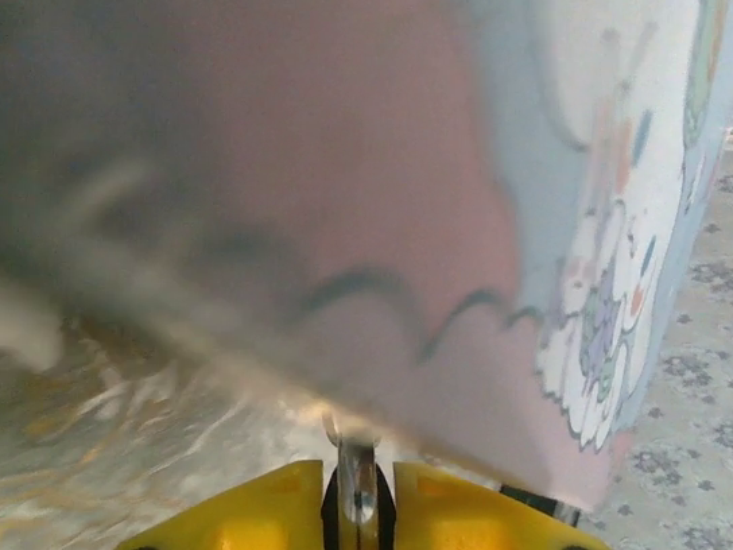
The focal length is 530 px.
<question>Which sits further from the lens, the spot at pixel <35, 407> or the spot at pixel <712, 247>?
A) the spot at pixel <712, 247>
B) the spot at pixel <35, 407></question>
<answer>A</answer>
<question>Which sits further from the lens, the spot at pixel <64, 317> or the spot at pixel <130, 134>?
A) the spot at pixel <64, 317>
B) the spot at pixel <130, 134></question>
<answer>A</answer>
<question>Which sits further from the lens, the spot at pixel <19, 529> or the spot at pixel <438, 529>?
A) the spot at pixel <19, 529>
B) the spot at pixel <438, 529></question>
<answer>A</answer>
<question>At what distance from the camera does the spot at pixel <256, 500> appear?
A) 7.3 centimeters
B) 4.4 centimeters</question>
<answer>A</answer>
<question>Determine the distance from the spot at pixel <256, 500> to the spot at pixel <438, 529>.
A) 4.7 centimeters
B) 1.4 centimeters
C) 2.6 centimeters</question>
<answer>C</answer>
